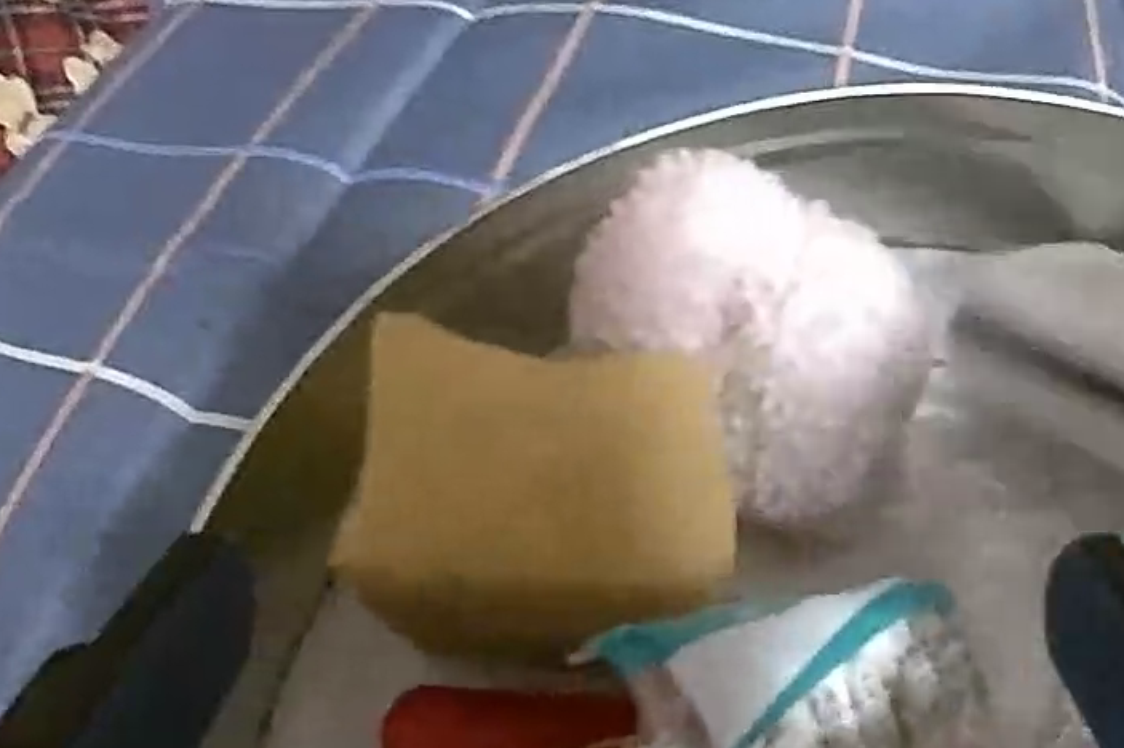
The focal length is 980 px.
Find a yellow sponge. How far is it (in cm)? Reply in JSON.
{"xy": [538, 488], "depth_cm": 13.6}
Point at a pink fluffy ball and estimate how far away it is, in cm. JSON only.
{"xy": [753, 333], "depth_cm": 15.2}
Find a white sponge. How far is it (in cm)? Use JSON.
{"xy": [1123, 333], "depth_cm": 17.6}
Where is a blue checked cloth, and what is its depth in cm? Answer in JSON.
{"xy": [163, 198], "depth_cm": 28.6}
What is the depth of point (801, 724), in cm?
10.0
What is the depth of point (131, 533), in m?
0.203
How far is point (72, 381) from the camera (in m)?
0.236
